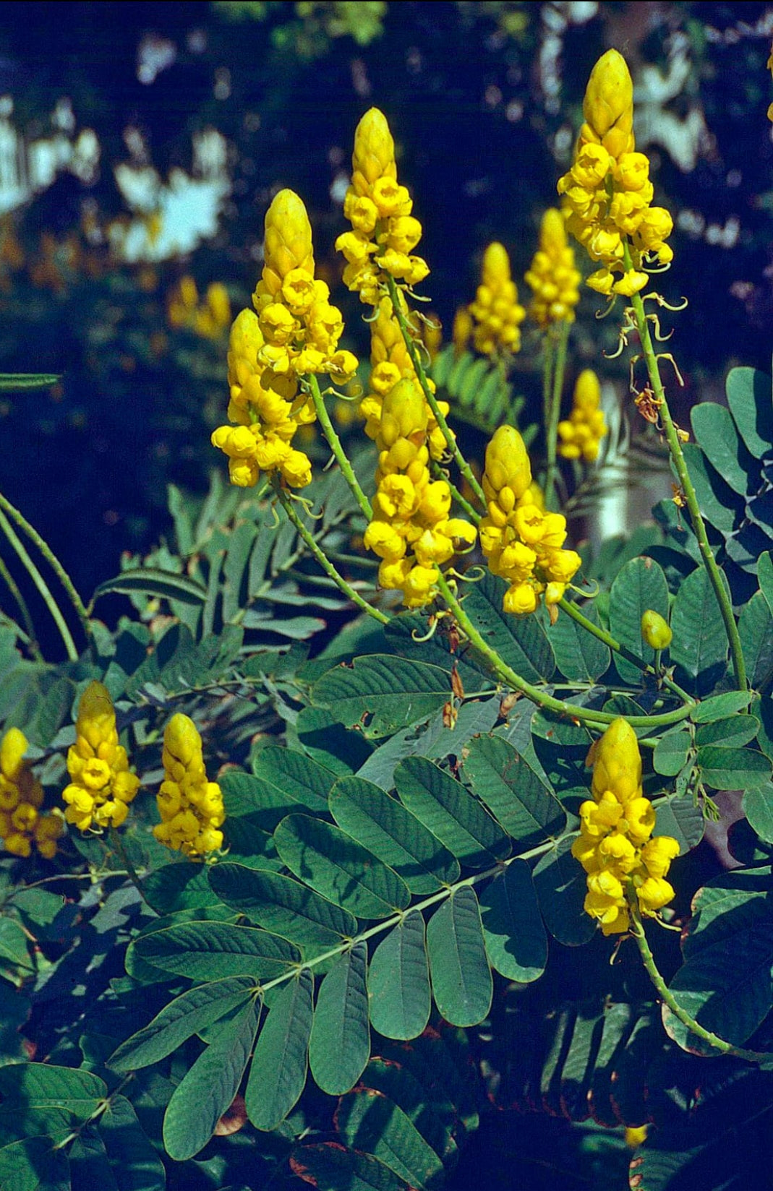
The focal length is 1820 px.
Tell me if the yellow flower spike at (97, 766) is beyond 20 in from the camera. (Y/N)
Y
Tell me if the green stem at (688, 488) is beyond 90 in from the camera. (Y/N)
N
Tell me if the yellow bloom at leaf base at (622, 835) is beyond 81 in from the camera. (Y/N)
N
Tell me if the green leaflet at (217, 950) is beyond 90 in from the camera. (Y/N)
N
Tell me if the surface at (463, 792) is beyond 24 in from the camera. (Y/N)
Y
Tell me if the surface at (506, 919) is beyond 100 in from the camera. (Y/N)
N
